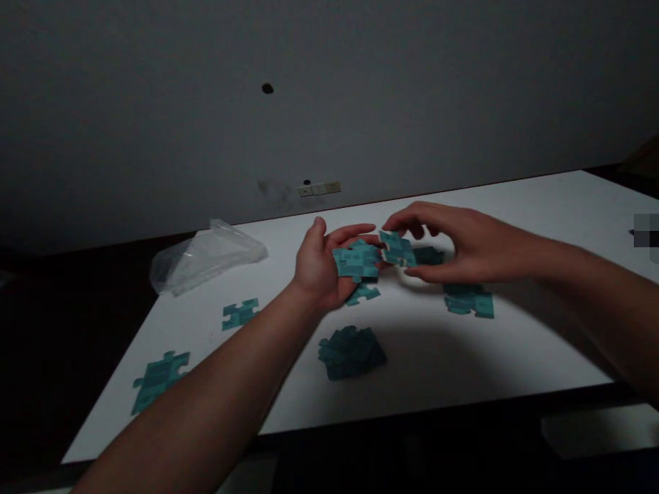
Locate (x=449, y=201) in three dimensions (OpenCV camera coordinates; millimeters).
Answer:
(279, -140, 491)

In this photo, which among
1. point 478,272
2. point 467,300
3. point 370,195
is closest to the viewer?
point 478,272

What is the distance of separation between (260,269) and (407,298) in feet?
0.853

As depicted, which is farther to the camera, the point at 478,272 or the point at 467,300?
the point at 467,300

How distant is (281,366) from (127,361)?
0.234 m

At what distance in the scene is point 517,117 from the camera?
1126 millimetres

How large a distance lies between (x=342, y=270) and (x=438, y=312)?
0.143m

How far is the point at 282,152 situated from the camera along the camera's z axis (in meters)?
1.183

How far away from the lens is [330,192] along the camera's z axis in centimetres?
132.2

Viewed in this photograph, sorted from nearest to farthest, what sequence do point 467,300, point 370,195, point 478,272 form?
point 478,272, point 467,300, point 370,195

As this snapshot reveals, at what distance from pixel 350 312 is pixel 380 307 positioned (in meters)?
0.041

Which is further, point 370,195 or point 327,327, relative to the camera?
point 370,195

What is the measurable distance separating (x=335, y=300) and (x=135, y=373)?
0.283 m

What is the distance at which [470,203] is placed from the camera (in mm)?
480

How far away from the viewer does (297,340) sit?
255 mm

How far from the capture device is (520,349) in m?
0.222

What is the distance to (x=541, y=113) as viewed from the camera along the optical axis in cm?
111.7

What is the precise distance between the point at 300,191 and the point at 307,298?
118.6cm

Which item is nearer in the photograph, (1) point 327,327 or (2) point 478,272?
(2) point 478,272

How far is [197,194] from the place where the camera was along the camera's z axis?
122.1cm

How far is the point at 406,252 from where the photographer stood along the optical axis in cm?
22.9

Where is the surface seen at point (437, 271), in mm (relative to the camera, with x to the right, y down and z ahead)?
(103, 31, 203)

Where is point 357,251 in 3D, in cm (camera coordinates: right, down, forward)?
(3.7, 0.8, 28.9)
